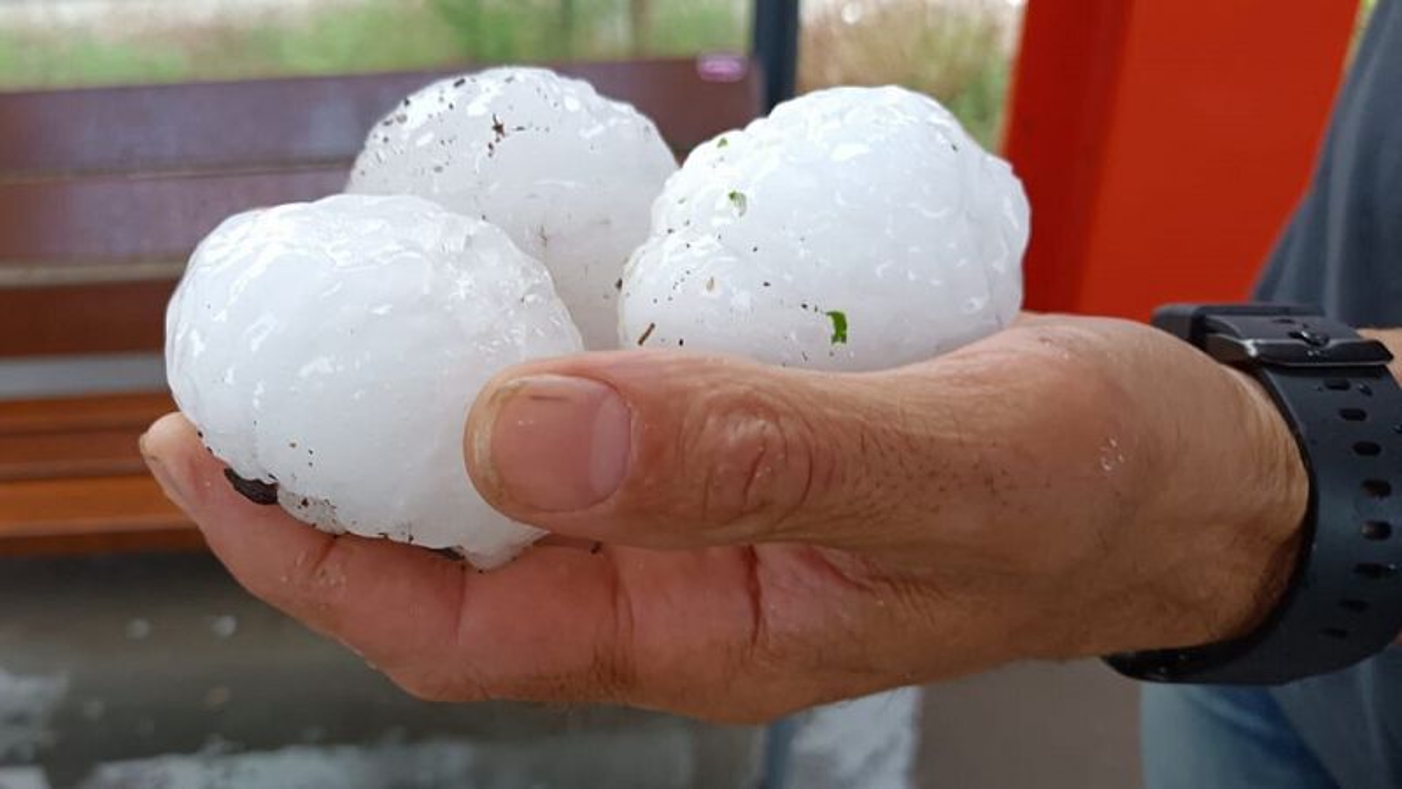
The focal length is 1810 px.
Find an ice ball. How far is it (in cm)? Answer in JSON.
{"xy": [360, 360], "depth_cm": 25.3}
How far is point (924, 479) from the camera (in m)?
0.226
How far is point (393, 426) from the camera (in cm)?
25.4
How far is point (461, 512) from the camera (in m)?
0.258
